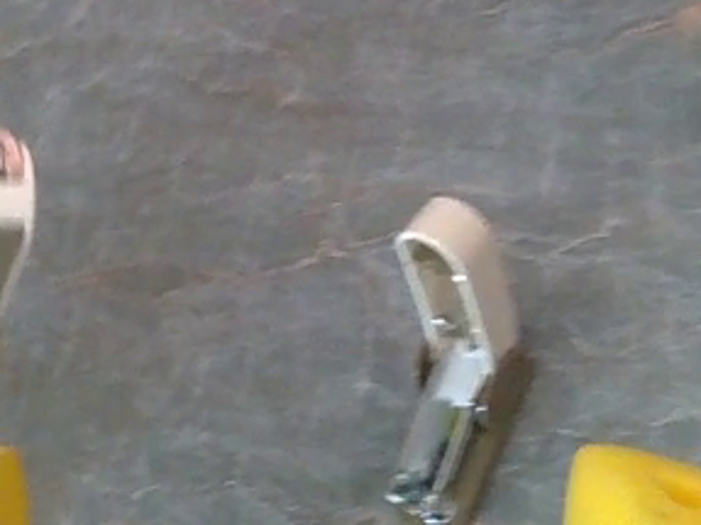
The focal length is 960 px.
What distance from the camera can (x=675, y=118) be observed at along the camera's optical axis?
0.980 feet

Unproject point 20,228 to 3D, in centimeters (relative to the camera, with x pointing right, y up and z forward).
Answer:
(-6.6, 0.7, 18.9)

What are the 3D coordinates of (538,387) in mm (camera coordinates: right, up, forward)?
(57, -37, 305)

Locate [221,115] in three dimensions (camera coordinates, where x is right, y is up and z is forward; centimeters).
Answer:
(-5.5, 6.3, 40.2)

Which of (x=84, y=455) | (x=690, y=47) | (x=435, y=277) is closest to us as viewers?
(x=435, y=277)

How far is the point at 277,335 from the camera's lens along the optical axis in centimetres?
36.2

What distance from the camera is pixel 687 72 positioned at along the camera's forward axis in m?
0.299

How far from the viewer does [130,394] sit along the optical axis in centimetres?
39.5

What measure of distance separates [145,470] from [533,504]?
0.518 ft

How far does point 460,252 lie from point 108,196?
22.4 cm

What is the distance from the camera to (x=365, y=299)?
345 millimetres

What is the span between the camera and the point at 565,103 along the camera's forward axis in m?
0.319

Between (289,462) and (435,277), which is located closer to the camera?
(435,277)

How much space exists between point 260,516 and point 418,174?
0.133m

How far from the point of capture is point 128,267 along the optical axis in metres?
0.411

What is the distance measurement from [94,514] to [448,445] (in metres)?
0.168

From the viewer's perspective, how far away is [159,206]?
1.340ft

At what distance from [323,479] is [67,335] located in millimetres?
148

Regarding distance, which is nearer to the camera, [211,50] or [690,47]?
[690,47]

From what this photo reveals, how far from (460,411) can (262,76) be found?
0.559ft

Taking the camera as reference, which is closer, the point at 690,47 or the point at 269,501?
the point at 690,47

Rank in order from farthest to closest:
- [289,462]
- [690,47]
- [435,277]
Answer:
[289,462] → [690,47] → [435,277]

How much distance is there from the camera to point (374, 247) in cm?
34.7
